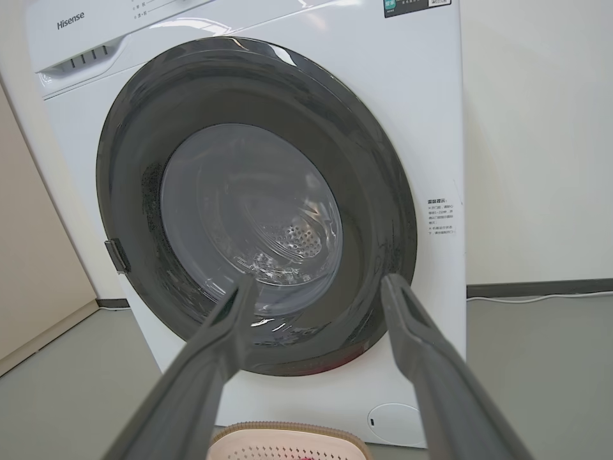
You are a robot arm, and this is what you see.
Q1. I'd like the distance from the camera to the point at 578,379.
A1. The point at 578,379 appears at a camera distance of 23.8 inches.

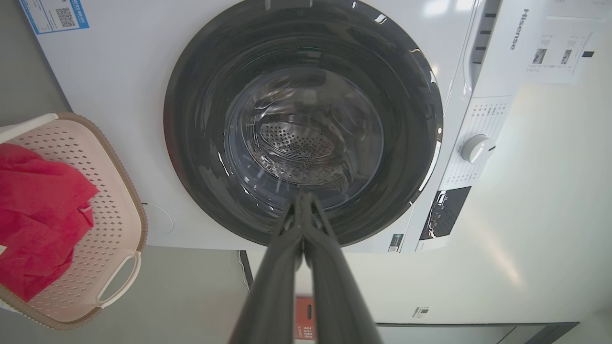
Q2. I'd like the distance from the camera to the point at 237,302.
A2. The point at 237,302 appears at a camera distance of 51.2 inches.

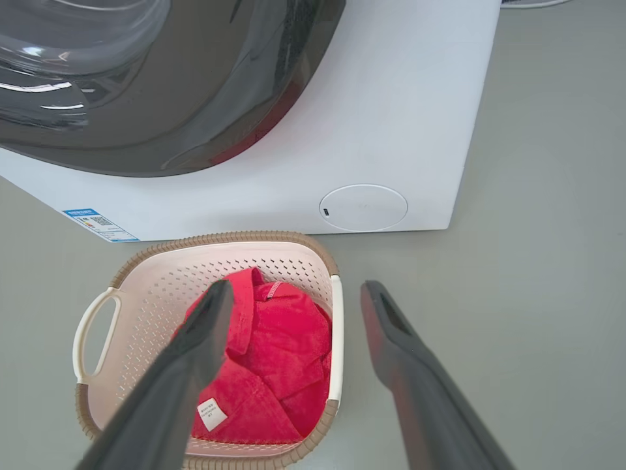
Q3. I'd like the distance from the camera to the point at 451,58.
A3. The point at 451,58 appears at a camera distance of 9.0 inches.

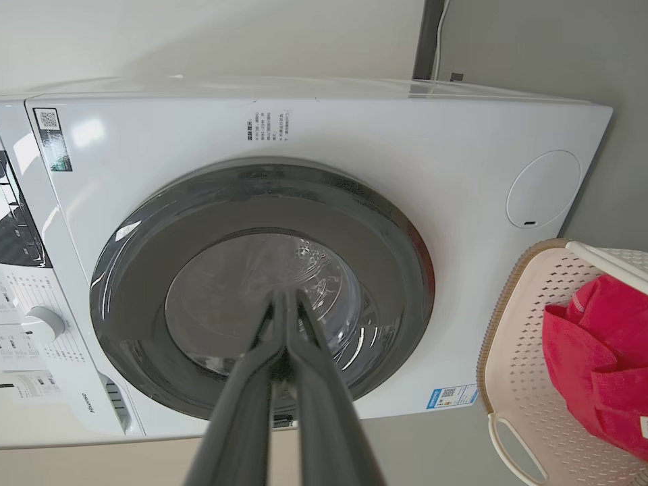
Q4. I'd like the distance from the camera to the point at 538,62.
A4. The point at 538,62 appears at a camera distance of 21.5 inches.

